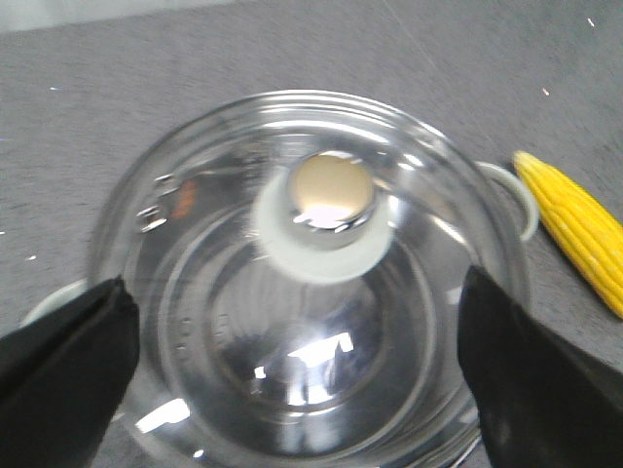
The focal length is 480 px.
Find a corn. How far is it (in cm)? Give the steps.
Location: (587, 233)
Edge pixels: (558, 244), (602, 208)
Span in the image = sqrt((602 - 558)^2 + (244 - 208)^2) = 57 px
Physical span: about 4.7 cm
Distance = focal length * physical span / span in the image = 480 * 4.7 / 57 = 39.6 cm
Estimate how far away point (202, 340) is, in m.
0.31
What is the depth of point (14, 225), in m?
0.40
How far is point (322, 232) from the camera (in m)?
0.21
